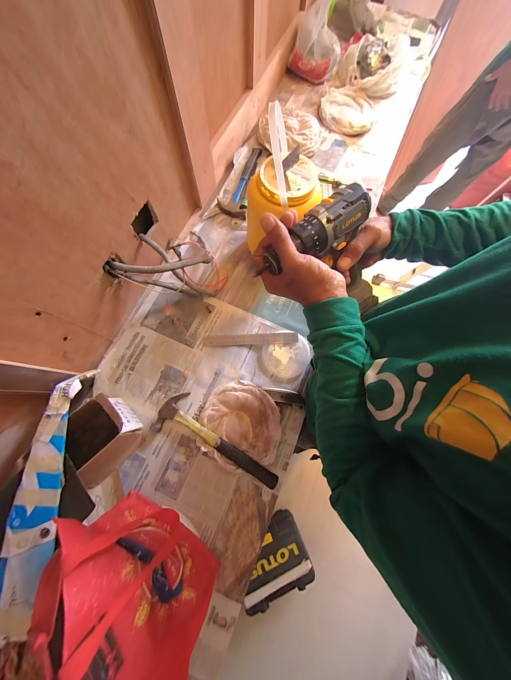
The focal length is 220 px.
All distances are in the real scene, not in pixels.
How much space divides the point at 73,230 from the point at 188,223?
0.346 metres

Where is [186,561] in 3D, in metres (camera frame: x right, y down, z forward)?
(-0.115, 0.370, 0.361)

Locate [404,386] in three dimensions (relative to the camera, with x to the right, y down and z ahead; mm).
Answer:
(137, 43, 200)

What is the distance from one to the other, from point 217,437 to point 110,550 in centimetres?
22.4

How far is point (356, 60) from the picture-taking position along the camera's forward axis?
0.788m

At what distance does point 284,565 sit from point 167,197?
144.3 cm

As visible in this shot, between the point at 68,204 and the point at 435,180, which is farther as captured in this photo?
the point at 435,180

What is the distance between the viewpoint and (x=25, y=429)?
404 millimetres

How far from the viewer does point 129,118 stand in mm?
368

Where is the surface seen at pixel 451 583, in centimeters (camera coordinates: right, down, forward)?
(11.7, 14.5, 12.9)

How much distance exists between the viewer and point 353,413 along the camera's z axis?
242 mm

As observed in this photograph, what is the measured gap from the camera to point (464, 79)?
1223 millimetres

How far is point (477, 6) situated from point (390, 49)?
2.493 feet

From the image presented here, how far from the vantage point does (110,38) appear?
30.1cm

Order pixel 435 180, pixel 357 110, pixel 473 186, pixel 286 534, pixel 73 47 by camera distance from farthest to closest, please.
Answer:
pixel 435 180 > pixel 473 186 > pixel 286 534 > pixel 357 110 > pixel 73 47

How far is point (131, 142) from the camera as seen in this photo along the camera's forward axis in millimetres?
387

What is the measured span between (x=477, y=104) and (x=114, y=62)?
4.617 feet

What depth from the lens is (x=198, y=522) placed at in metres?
0.451

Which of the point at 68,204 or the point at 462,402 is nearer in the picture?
the point at 462,402

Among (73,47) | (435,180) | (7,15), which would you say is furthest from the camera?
(435,180)

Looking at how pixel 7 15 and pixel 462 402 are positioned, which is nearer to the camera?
pixel 462 402

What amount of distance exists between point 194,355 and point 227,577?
1.477ft

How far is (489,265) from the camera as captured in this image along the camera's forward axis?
0.193m
